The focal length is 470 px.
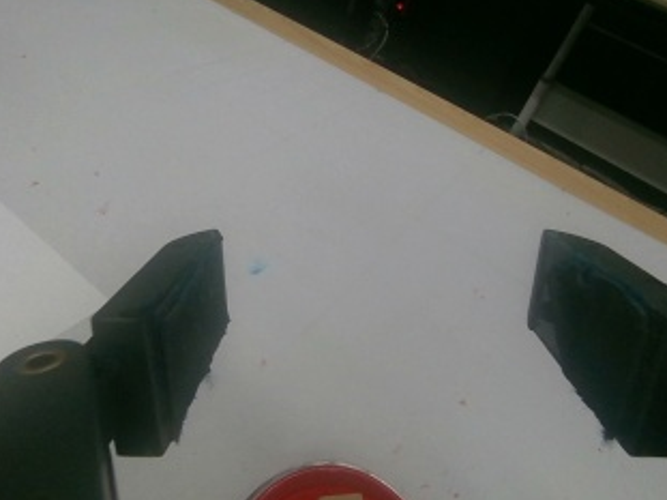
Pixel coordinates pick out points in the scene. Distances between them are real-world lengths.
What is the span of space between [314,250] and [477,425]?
133mm

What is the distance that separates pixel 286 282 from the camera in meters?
0.263

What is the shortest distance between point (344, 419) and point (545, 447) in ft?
0.340

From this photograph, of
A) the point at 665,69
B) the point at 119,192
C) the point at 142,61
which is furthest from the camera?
the point at 665,69

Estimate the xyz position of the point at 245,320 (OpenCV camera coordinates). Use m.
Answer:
(-0.045, 0.036, 0.239)

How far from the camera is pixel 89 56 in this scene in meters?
0.379

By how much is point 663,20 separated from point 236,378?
1170 mm

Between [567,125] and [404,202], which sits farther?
[567,125]

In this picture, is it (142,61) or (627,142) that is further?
(627,142)

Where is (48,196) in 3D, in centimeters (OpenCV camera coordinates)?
(-16.1, -3.0, 26.5)

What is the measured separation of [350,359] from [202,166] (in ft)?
0.552

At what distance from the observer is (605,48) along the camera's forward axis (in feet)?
4.530

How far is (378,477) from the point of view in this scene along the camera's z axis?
0.186 meters

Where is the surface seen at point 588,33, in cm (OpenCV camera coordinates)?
(77.7, -65.9, 138.7)

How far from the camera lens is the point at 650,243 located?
0.386 meters

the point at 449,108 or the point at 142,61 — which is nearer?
the point at 142,61

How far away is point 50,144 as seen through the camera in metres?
0.296

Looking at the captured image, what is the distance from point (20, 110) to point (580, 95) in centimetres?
159.9

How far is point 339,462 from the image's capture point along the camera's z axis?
200mm

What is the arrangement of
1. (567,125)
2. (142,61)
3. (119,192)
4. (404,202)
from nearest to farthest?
(119,192), (404,202), (142,61), (567,125)

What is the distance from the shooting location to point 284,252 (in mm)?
279

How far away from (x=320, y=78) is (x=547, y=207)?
0.242m

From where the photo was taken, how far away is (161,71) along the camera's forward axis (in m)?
0.390
